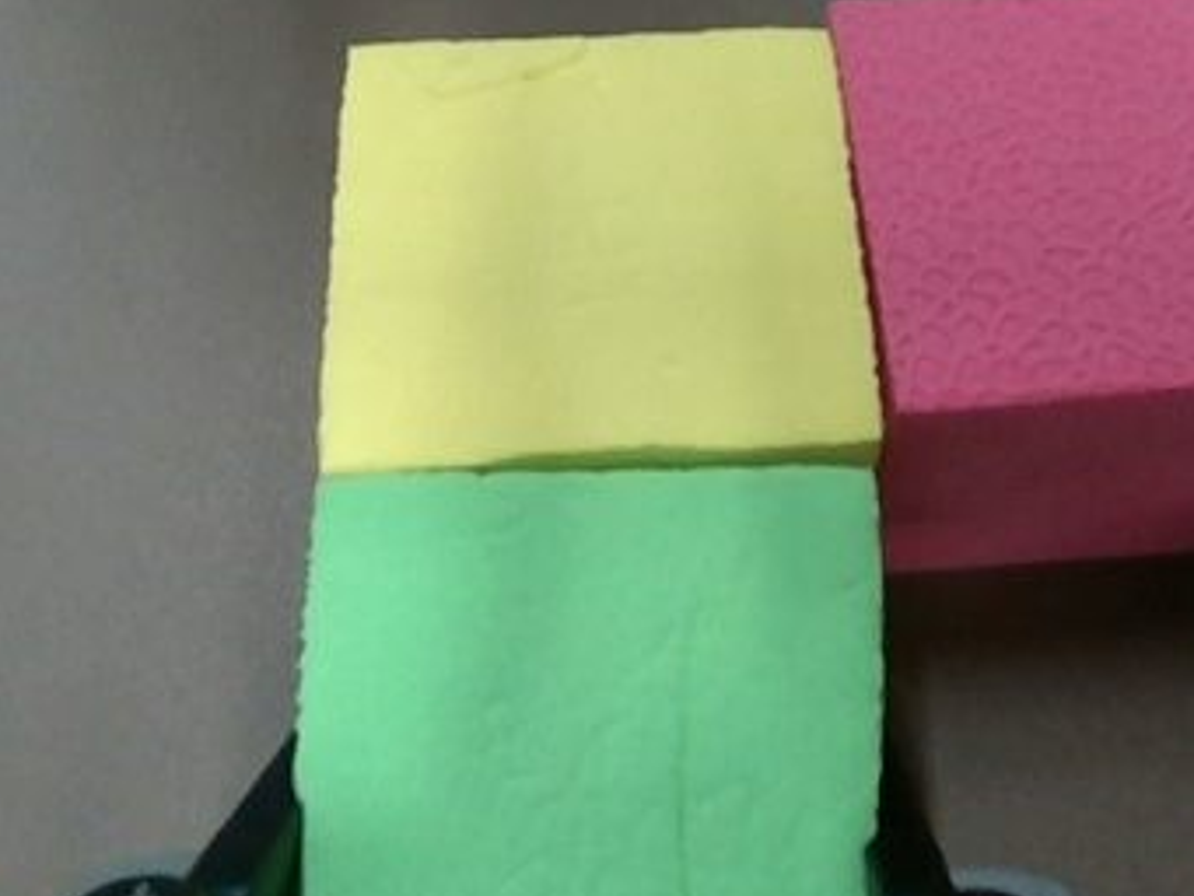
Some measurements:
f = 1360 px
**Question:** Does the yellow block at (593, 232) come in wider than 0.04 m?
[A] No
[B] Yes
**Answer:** B

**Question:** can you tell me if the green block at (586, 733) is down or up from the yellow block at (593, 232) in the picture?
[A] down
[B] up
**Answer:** A

